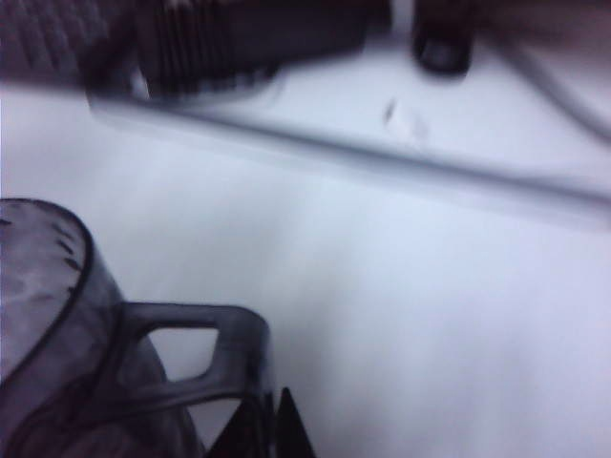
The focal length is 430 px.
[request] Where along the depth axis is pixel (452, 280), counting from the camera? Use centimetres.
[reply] 20.0
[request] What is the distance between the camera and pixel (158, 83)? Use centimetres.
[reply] 27.5
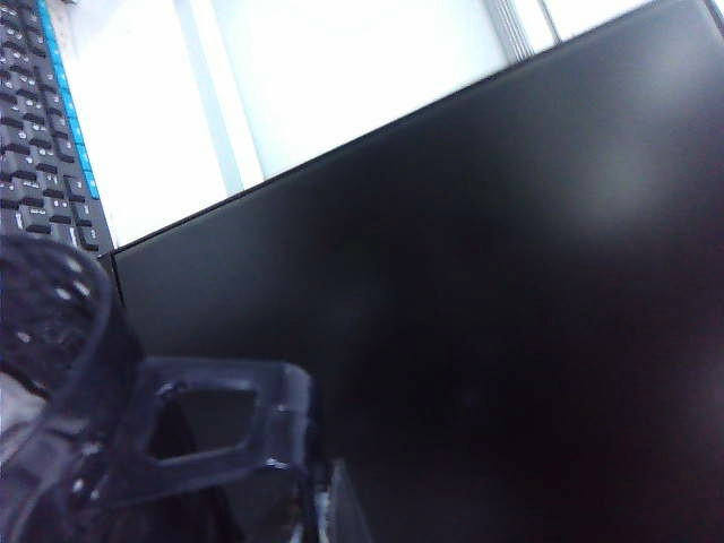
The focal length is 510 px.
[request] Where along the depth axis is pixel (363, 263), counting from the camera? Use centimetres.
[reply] 23.6
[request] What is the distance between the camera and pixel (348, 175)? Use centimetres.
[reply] 24.2
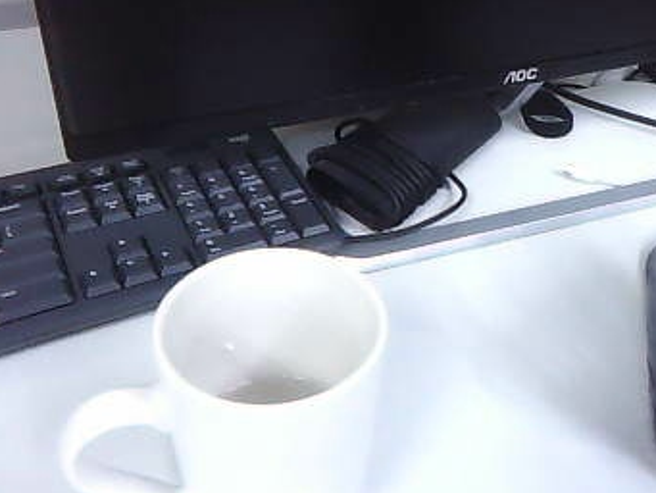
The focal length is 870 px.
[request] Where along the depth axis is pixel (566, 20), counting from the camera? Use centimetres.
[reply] 51.6
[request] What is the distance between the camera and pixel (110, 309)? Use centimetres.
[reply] 48.4
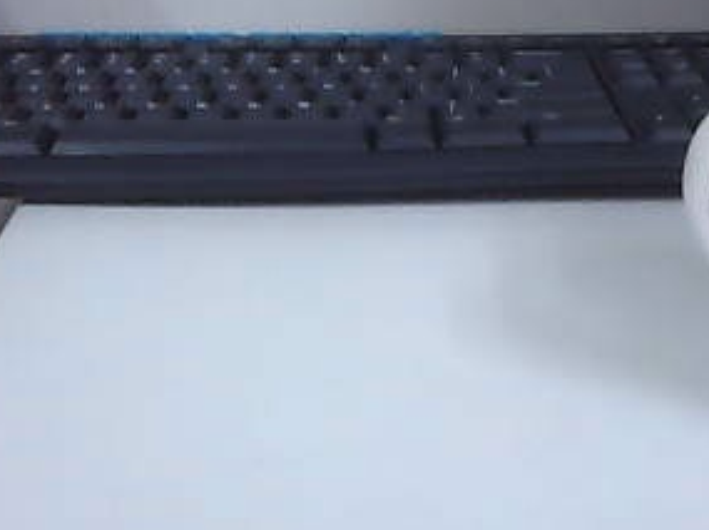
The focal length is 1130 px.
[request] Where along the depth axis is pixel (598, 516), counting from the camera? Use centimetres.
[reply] 27.2
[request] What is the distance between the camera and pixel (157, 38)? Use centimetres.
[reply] 50.6
